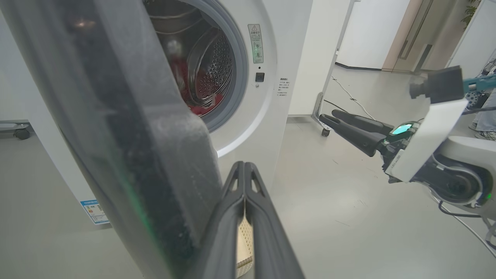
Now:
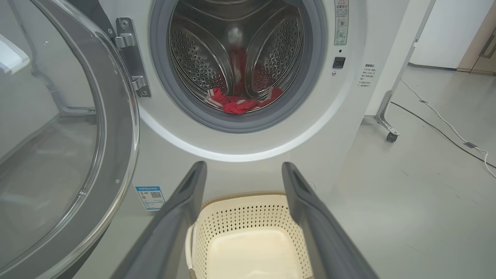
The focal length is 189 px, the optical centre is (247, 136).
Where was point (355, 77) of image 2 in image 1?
[274, 88]
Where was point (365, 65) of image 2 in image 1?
[280, 79]
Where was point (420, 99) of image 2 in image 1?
[350, 97]
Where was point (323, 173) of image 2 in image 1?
[261, 168]
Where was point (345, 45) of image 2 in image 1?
[263, 63]
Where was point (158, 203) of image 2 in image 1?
[105, 216]
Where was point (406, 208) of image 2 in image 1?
[334, 191]
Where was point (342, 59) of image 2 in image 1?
[262, 74]
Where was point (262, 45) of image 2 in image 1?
[202, 56]
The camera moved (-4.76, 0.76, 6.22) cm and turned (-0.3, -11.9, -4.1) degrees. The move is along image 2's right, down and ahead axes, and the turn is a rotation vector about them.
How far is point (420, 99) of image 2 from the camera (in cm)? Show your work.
Same point in image 1: (350, 97)
Lens distortion: too large to triangulate
Depth by eye ≈ 147.4 cm
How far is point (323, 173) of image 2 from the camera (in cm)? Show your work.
Same point in image 1: (261, 168)
Lens distortion: small
Corrected for the turn = (261, 168) rotated by (0.3, 11.9, 4.1) degrees = (299, 171)
Shift in x = 299 − 323 = -24 px
Pixels from centre = 299 − 247 = 52 px
Depth = (focal length × move right − pixels from centre × move ahead) / shift = (189 × (-4.76) − 52 × 6.22) / (-24) = (-899.64 − 323.44) / (-24) = -1223.08 / (-24) = 51.0 cm
